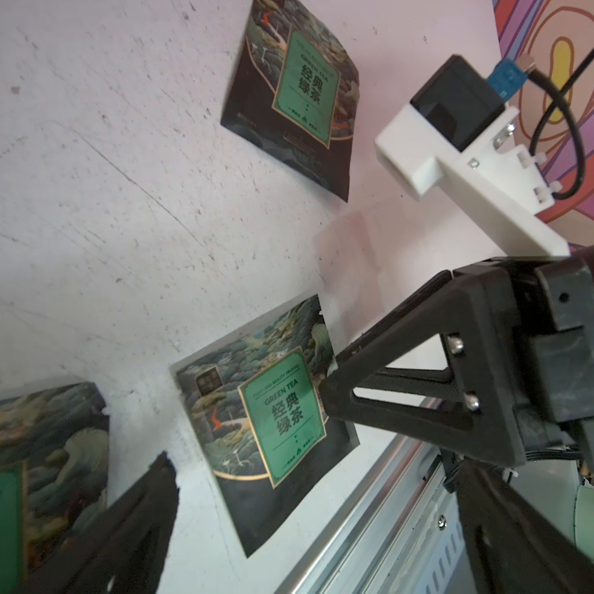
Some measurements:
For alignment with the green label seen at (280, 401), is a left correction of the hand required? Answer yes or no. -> yes
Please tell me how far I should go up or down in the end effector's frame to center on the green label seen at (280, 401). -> It's 2.7 centimetres down.
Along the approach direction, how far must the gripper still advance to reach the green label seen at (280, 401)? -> 5.7 centimetres along the approach axis.
